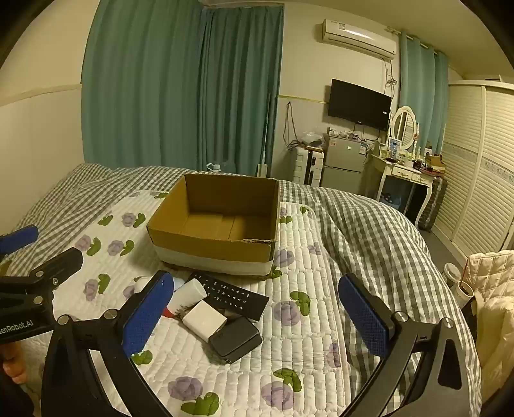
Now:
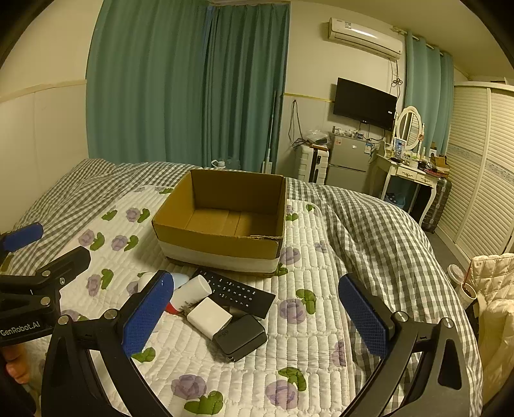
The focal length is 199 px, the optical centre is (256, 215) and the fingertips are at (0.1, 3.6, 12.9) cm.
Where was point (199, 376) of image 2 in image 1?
[195, 378]
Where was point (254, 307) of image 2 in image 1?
[248, 309]
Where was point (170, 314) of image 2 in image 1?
[166, 317]
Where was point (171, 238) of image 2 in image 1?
[166, 242]
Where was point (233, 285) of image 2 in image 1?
[227, 288]
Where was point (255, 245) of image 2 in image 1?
[248, 248]
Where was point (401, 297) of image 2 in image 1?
[395, 298]
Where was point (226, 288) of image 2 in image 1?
[221, 291]
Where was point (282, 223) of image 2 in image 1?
[275, 226]
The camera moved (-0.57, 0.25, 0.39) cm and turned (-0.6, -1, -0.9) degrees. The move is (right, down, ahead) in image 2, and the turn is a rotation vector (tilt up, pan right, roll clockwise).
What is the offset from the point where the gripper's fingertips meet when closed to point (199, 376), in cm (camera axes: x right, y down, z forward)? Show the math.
Match in image 1: (195, 378)
Lens distortion: too large to triangulate
Depth by eye ≈ 18.5 cm
Right of the camera ≈ -7.3 cm
Down from the camera ≈ 20.7 cm
From the fingertips = (right, down, depth) - fingertips = (-7.3, 20.7, 18.5) - (0.1, 3.6, 12.9) = (-7.4, 17.1, 5.6) cm
Between the fingers? no
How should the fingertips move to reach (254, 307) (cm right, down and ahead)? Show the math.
Match in image 1: (248, 309)
Lens distortion: small
Corrected for the turn = (248, 309) rotated by (0.6, 1, 0.9) degrees = (250, 306)
Parallax in x = 250 - 254 = -4 px, too small to triangulate
Depth by eye ≈ 26.6 cm
Right of the camera ≈ -0.2 cm
Down from the camera ≈ 13.3 cm
From the fingertips = (right, down, depth) - fingertips = (-0.2, 13.3, 26.6) - (0.1, 3.6, 12.9) = (-0.3, 9.7, 13.7) cm
Between the fingers? no
